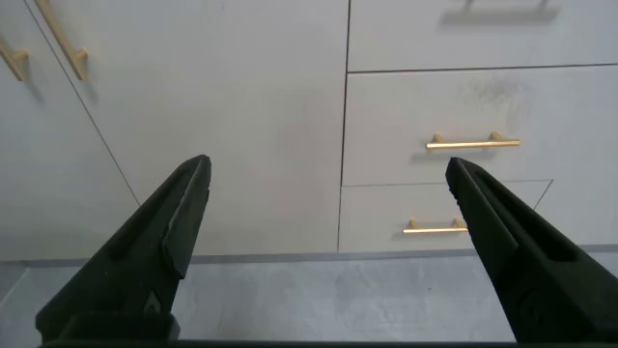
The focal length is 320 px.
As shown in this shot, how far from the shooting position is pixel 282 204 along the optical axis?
69.8cm

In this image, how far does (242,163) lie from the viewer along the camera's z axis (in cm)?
60.2

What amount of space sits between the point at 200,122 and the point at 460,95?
0.43m

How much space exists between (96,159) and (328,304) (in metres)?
0.56

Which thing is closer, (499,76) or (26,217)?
(499,76)

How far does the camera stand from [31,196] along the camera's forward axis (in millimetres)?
642

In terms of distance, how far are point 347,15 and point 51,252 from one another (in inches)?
35.42

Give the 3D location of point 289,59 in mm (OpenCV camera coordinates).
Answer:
(-28, -169, 466)

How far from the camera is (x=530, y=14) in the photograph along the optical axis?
432 millimetres

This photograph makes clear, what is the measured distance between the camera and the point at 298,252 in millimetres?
826

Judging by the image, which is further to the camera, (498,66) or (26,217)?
(26,217)

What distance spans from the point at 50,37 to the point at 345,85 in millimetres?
418

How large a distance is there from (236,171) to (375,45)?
0.34 meters

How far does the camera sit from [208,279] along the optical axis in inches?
30.22

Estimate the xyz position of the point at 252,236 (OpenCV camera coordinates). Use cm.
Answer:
(-13.4, 15.1, 76.6)

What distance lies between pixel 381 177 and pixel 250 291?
0.41 metres

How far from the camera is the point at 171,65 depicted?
1.517 ft

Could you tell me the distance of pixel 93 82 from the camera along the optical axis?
0.47 m

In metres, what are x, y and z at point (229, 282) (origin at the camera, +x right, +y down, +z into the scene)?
(-0.190, 0.263, 0.763)

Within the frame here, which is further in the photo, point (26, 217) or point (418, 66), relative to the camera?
point (26, 217)

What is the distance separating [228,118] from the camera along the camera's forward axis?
1.746ft
